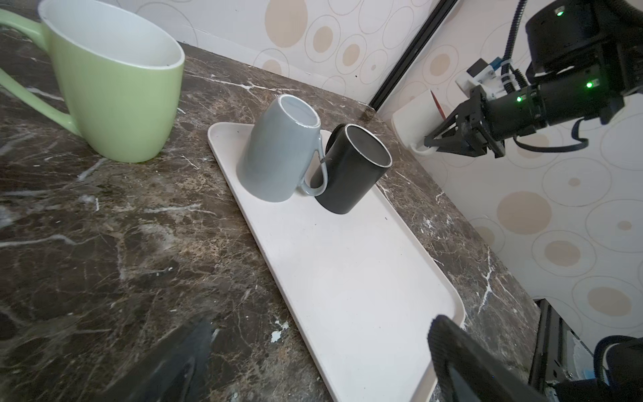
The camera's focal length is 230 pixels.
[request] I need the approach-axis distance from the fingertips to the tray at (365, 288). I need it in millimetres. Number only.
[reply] 144
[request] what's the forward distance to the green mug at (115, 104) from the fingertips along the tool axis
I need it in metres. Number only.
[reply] 0.13
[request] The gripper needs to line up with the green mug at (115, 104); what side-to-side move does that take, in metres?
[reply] left: 0.15
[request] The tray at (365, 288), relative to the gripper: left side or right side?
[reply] right
